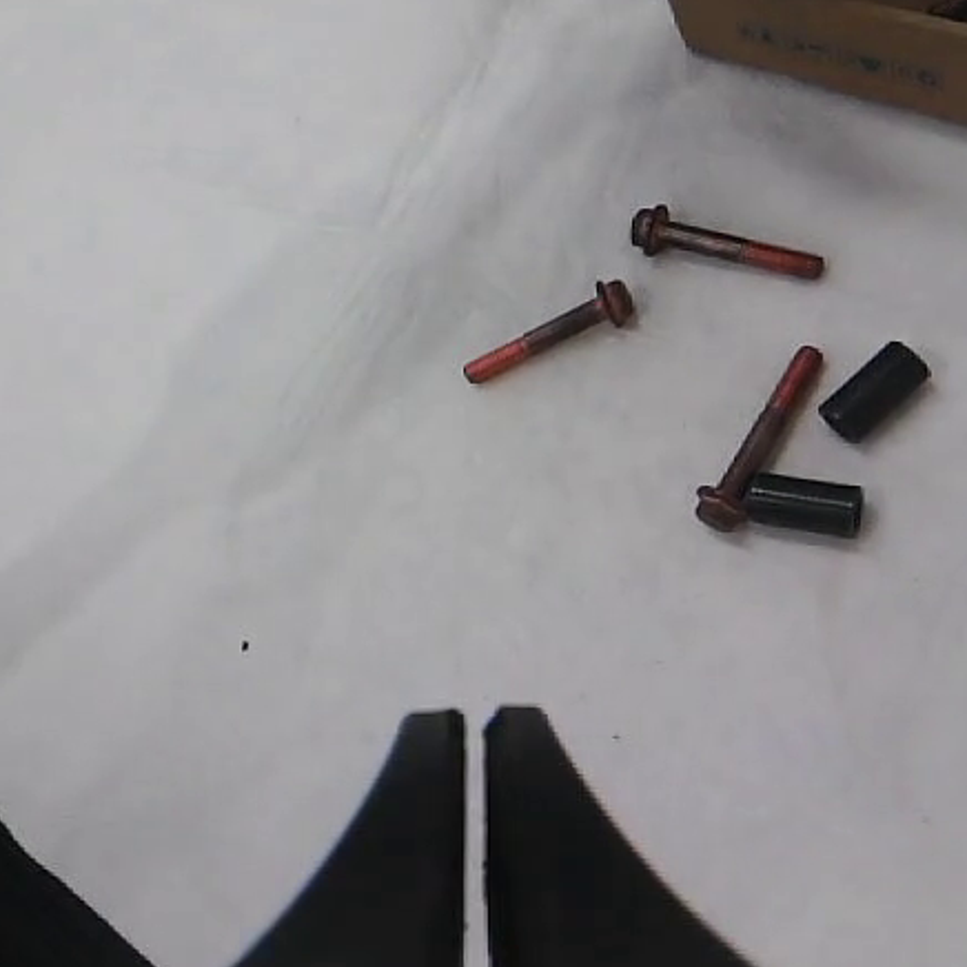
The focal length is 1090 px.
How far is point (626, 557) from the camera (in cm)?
40.1
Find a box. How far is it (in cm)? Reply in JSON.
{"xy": [843, 29], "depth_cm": 39.4}
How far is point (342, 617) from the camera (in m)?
0.444
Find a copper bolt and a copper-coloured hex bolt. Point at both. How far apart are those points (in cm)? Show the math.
Copper bolt: at (613, 302), depth ≈ 42.6 cm
Copper-coloured hex bolt: at (657, 233), depth ≈ 42.9 cm
Offset across the image ≈ 3.3 cm
Depth offset = 42.9 − 42.6 = 0.3 cm
Total distance = √(offset across the image² + depth offset²) = √(3.3² + 0.3²) = 3.3 cm
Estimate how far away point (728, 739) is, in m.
0.363
